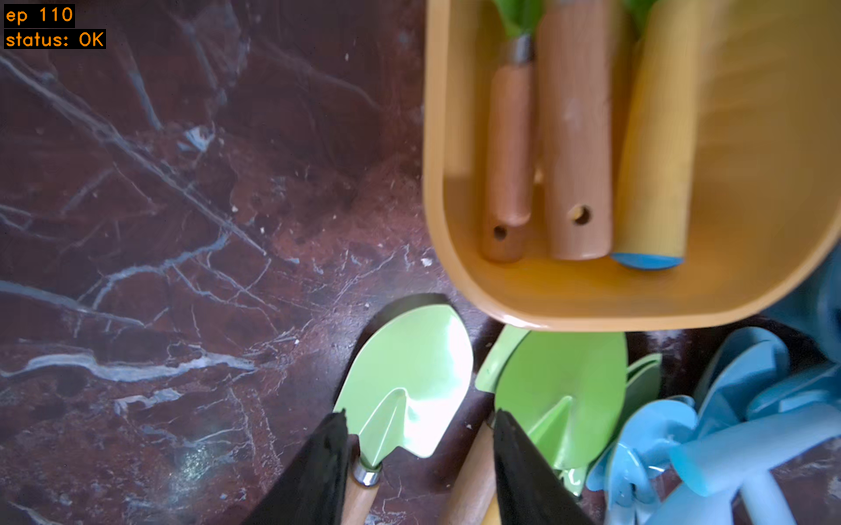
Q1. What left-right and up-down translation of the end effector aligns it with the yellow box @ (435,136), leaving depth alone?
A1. right by 0.005m, up by 0.079m

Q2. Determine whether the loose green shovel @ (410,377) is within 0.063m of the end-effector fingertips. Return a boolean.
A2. false

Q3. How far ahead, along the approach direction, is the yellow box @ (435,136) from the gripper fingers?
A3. approx. 0.031m

